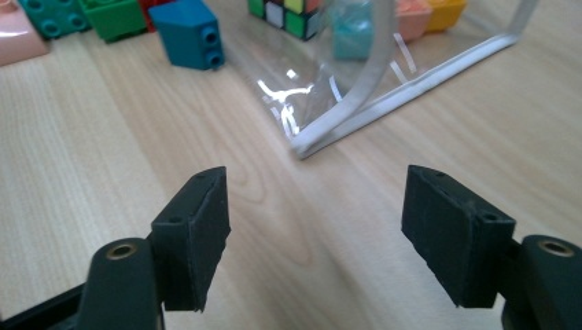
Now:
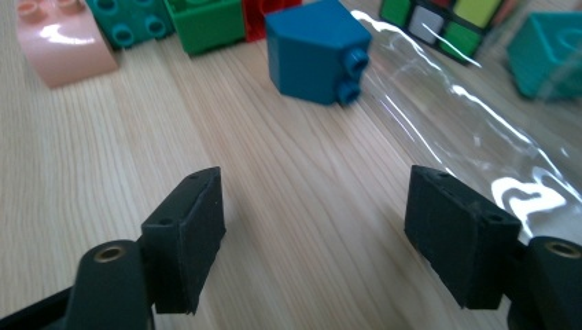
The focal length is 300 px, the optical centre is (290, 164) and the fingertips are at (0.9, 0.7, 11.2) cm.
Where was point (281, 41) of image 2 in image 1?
[159, 25]
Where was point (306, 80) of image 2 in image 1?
[184, 52]
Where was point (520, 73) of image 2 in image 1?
[333, 44]
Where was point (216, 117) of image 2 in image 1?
[122, 80]
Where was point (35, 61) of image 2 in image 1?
out of view
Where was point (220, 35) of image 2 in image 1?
[127, 26]
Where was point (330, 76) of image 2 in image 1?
[197, 48]
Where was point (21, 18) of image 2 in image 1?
out of view
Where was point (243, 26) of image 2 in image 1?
[144, 20]
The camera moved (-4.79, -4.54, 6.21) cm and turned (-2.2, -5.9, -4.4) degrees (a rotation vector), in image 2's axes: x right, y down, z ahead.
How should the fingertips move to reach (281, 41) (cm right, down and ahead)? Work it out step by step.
In image 1: (159, 25)
Lens distortion: small
Without the rotation = (159, 25) rotated by (2.2, 5.9, 4.4) degrees = (203, 8)
Disparity in x = 203 − 281 = -78 px
Pixels from centre = 203 − 290 = -87 px
Depth = (focal length × move right − pixels from centre × move ahead) / disparity = (300 × (-4.79) − (-87) × 6.21) / (-78) = (-1437 − (-540.27)) / (-78) = -896.73 / (-78) = 11.5 cm
Right of the camera = (x − centre x) × depth / focal length = (281 − 290) × 11.5 / 300 = -0.3 cm
Down from the camera = (y − centre y) × depth / focal length = (41 − 164) × 11.5 / 300 = -4.7 cm
Offset = (right, down, depth) − fingertips = (-0.3, -4.7, 11.5) − (0.9, 0.7, 11.2) = (-1.2, -5.4, 0.3) cm
Between the fingers? no
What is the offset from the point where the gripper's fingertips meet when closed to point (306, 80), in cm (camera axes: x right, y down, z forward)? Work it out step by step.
In image 1: (184, 52)
Lens distortion: small
Without the rotation = (184, 52) rotated by (2.2, 5.9, 4.4) degrees = (225, 36)
Disparity in x = 225 − 306 = -81 px
Pixels from centre = 225 − 290 = -65 px
Depth = (focal length × move right − pixels from centre × move ahead) / disparity = (300 × (-4.79) − (-65) × 6.21) / (-81) = (-1437 − (-403.65)) / (-81) = -1033.35 / (-81) = 12.8 cm
Right of the camera = (x − centre x) × depth / focal length = (306 − 290) × 12.8 / 300 = 0.7 cm
Down from the camera = (y − centre y) × depth / focal length = (80 − 164) × 12.8 / 300 = -3.6 cm
Offset = (right, down, depth) − fingertips = (0.7, -3.6, 12.8) − (0.9, 0.7, 11.2) = (-0.2, -4.3, 1.6) cm
Between the fingers? no
